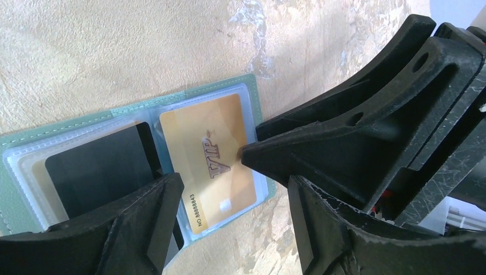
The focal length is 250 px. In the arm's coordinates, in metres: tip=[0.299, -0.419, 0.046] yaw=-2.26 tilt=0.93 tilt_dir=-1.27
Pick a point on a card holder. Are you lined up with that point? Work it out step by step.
Card holder: at (47, 160)
Spot straight below the gripper: (208, 169)
Gap right in the picture ≈ -0.089 m
Gap up in the picture ≈ 0.016 m
Picture right, in the arm's axes = (cos(yaw), sin(yaw)) = (cos(-2.26), sin(-2.26)) = (-0.636, -0.772)
Picture up, in the arm's axes = (-sin(yaw), cos(yaw)) = (0.772, -0.636)
Move = gap right × picture right + gap up × picture up = -0.089 × (-0.636, -0.772) + 0.016 × (0.772, -0.636) = (0.069, 0.059) m
Target = tip + move = (0.299, -0.419) + (0.069, 0.059) = (0.368, -0.360) m
Distance to move = √(0.069² + 0.059²) = 0.091 m
Lined up (within 0.02 m)? 0.091 ≥ 0.02, so no
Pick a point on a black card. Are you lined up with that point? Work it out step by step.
Black card: at (98, 171)
Spot straight below the gripper: (208, 169)
Gap right in the picture ≈ -0.067 m
Gap up in the picture ≈ 0.007 m
Picture right, in the arm's axes = (cos(yaw), sin(yaw)) = (cos(-2.26), sin(-2.26)) = (-0.636, -0.772)
Picture up, in the arm's axes = (-sin(yaw), cos(yaw)) = (0.772, -0.636)
Move = gap right × picture right + gap up × picture up = -0.067 × (-0.636, -0.772) + 0.007 × (0.772, -0.636) = (0.048, 0.047) m
Target = tip + move = (0.299, -0.419) + (0.048, 0.047) = (0.347, -0.372) m
Distance to move = √(0.048² + 0.047²) = 0.067 m
Lined up (within 0.02 m)? 0.067 ≥ 0.02, so no
